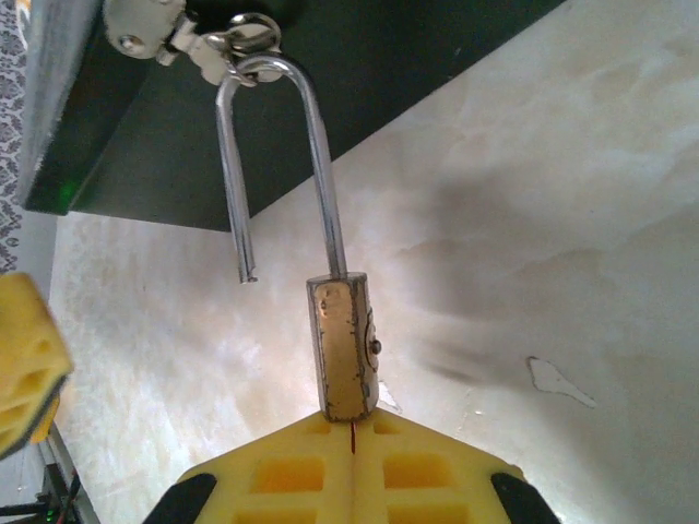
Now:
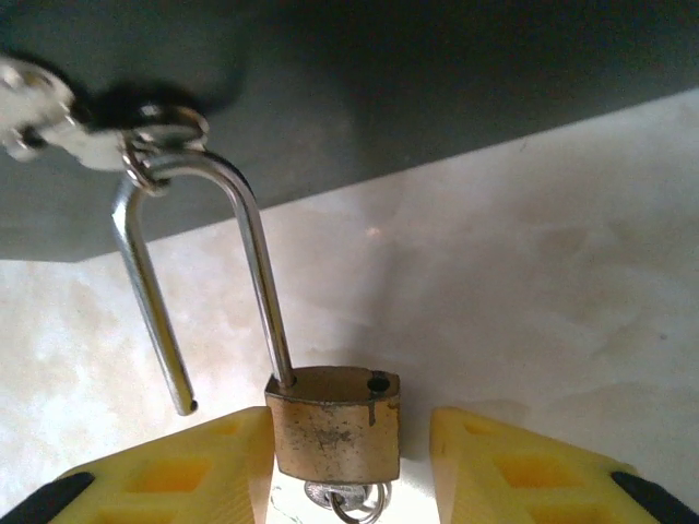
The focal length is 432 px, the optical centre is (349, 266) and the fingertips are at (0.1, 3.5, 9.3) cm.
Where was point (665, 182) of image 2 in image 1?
out of view
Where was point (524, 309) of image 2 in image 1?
[585, 157]
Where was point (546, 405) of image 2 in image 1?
[619, 244]
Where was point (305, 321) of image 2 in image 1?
[394, 227]
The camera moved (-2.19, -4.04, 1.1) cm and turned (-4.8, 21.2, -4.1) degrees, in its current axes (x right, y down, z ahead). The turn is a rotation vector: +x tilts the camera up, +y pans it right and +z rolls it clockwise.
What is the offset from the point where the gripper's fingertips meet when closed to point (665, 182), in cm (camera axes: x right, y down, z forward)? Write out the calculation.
In image 1: out of view, so can't triangulate
Depth ≈ 8.6 cm
Right of the camera = (x - centre x) · depth / focal length = (665 - 349) · 8.6 / 432 = 6.3 cm
Down from the camera = (y - centre y) · depth / focal length = (182 - 266) · 8.6 / 432 = -1.7 cm
Offset = (right, down, depth) - fingertips = (6.3, -1.7, 8.6) - (0.1, 3.5, 9.3) = (6.2, -5.2, -0.7) cm
Would closing now pinch that exact spot? no
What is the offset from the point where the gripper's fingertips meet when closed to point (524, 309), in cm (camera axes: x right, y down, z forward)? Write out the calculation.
In image 1: (585, 157)
Lens distortion: small
With the camera's turn undone = (585, 157) rotated by (4.8, -21.2, 4.1) degrees = (416, 143)
Parallax in y = 143 - 309 = -166 px
Pixels from centre = 143 - 266 = -123 px
Depth = (focal length · move down - pixels from centre · move ahead) / parallax = (432 · (-4.04) - (-123) · 1.1) / (-166) = (-1745.28 - (-135.3)) / (-166) = -1609.98 / (-166) = 9.7 cm
Right of the camera = (x - centre x) · depth / focal length = (524 - 349) · 9.7 / 432 = 3.9 cm
Down from the camera = (y - centre y) · depth / focal length = (309 - 266) · 9.7 / 432 = 1.0 cm
Offset = (right, down, depth) - fingertips = (3.9, 1.0, 9.7) - (0.1, 3.5, 9.3) = (3.8, -2.5, 0.4) cm
Would closing now pinch that exact spot? no
